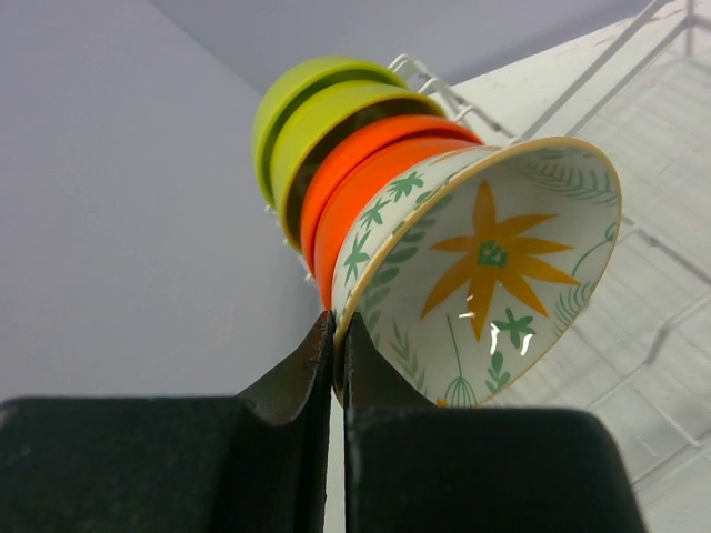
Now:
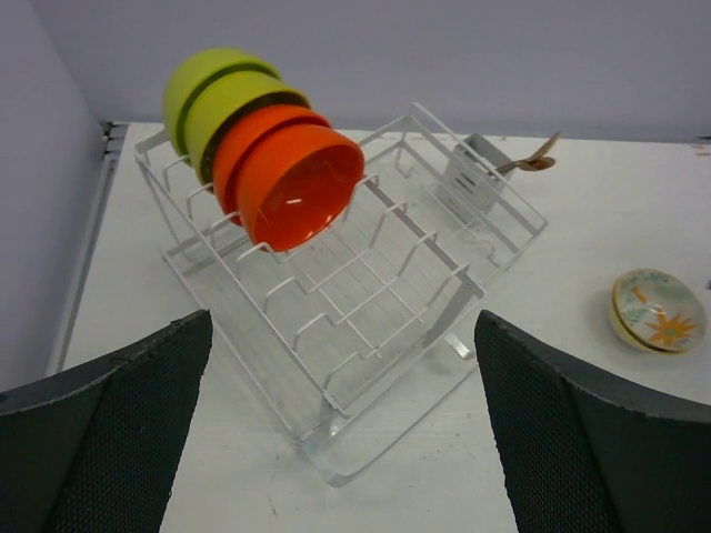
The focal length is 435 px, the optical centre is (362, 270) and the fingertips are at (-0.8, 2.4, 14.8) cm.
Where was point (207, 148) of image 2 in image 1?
[289, 225]
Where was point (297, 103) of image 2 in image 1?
[398, 113]
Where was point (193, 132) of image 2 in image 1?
[278, 204]
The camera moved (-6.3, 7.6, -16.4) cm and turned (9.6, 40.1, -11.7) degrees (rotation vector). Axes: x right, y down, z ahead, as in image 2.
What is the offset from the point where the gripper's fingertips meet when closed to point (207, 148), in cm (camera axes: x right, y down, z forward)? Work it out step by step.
In image 1: (289, 225)
Lens distortion: small
Corrected for the turn = (289, 225) rotated by (-9.6, -40.1, 11.7) degrees = (-133, 233)
Disparity in x = -133 - 207 = -340 px
Pixels from centre = -133 - 362 = -495 px
Depth = (focal length * move right - pixels from centre * move ahead) / disparity = (435 * (-6.3) - (-495) * (-16.4)) / (-340) = (-2740.5 - 8118) / (-340) = -10858.5 / (-340) = 31.9 cm
Right of the camera ≈ -11.5 cm
Down from the camera ≈ -9.0 cm
Offset = (right, down, depth) - fingertips = (-11.5, -9.0, 31.9) - (-0.8, 2.4, 14.8) = (-10.7, -11.4, 17.1) cm
Between the fingers? no
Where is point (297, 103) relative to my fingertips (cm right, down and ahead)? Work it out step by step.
In image 1: (398, 113)
Lens distortion: small
Corrected for the turn = (398, 113) rotated by (-9.6, -40.1, 11.7) degrees = (94, 150)
Disparity in x = 94 - 297 = -203 px
Pixels from centre = 94 - 362 = -268 px
Depth = (focal length * move right - pixels from centre * move ahead) / disparity = (435 * (-6.3) - (-268) * (-16.4)) / (-203) = (-2740.5 - 4395.2) / (-203) = -7135.7 / (-203) = 35.2 cm
Right of the camera = (x - centre x) * depth / focal length = (297 - 362) * 35.2 / 435 = -5.3 cm
Down from the camera = (y - centre y) * depth / focal length = (103 - 270) * 35.2 / 435 = -13.5 cm
Offset = (right, down, depth) - fingertips = (-5.3, -13.5, 35.2) - (-0.8, 2.4, 14.8) = (-4.5, -15.9, 20.4) cm
Between the fingers? no
